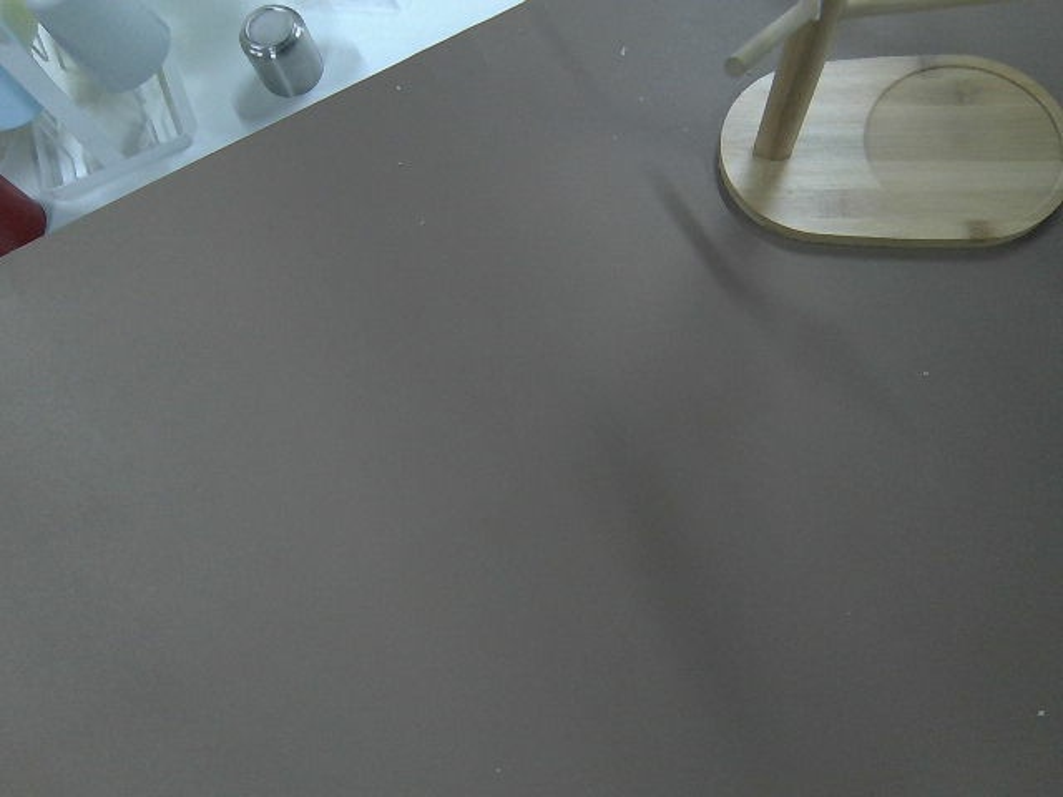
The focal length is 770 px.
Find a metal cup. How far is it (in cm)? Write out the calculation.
Position in the image: (278, 47)
Endpoints: (252, 66), (311, 36)
Apparent size = √((311 − 252)² + (66 − 36)²) = 66 px
Physical size ≈ 5.6 cm
Depth = focal length × physical size ÷ apparent size = 770 × 5.6 ÷ 66 = 65.3 cm
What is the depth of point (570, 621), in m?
0.431
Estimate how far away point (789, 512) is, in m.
0.438
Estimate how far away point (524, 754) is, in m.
0.413
